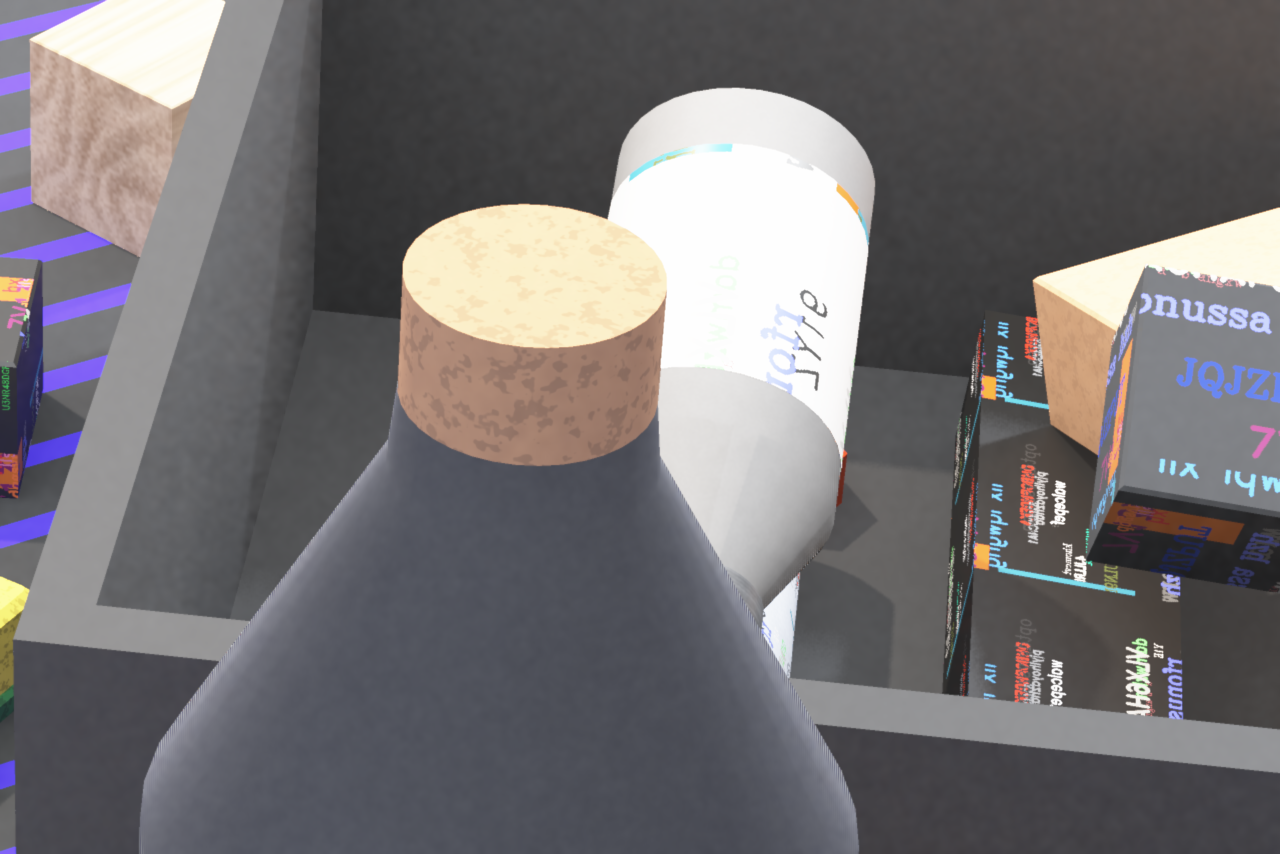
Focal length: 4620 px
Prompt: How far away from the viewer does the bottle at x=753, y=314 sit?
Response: I'd say 868 millimetres.

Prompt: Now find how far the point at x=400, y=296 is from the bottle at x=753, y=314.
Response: That's roughly 218 millimetres.

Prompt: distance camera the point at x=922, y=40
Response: 1023 millimetres.

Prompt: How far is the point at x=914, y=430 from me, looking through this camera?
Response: It's 1051 millimetres away.

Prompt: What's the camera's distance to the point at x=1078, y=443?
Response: It's 987 millimetres away.

